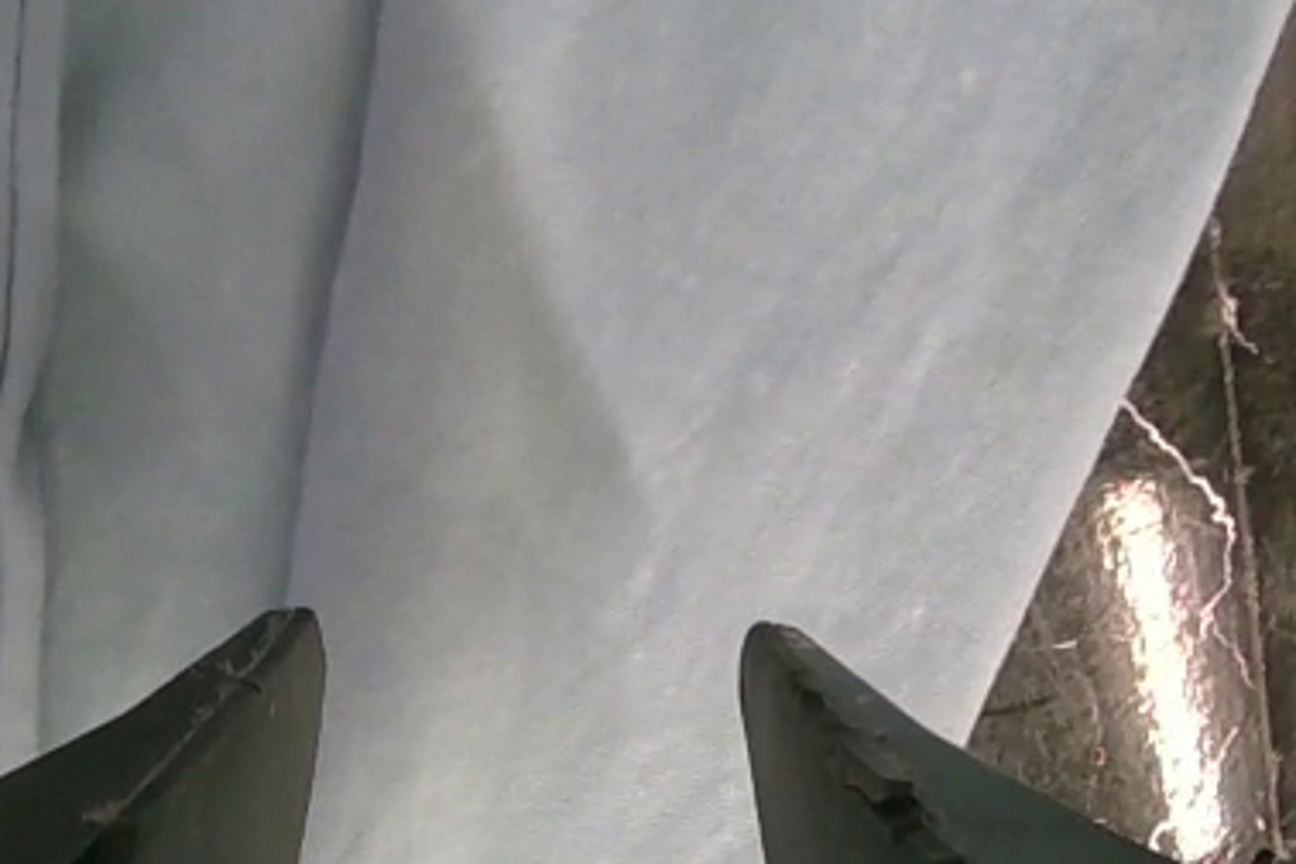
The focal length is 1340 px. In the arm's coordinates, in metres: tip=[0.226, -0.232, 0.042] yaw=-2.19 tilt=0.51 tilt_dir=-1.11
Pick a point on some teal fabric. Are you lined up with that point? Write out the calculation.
Teal fabric: pixel (536, 162)
Spot straight below the gripper: (472, 534)
Gap right in the picture ≈ 0.008 m
Gap up in the picture ≈ 0.049 m
Picture right, in the arm's axes = (cos(yaw), sin(yaw)) = (cos(-2.19), sin(-2.19)) = (-0.580, -0.814)
Picture up, in the arm's axes = (-sin(yaw), cos(yaw)) = (0.814, -0.580)
Move = gap right × picture right + gap up × picture up = 0.008 × (-0.580, -0.814) + 0.049 × (0.814, -0.580) = (0.035, -0.035) m
Goal = tip + move = (0.226, -0.232) + (0.035, -0.035) = (0.261, -0.267) m
Length of the move = √(0.035² + (-0.035)²) = 0.049 m
Lined up (within 0.02 m)? 0.049 ≥ 0.02, so no
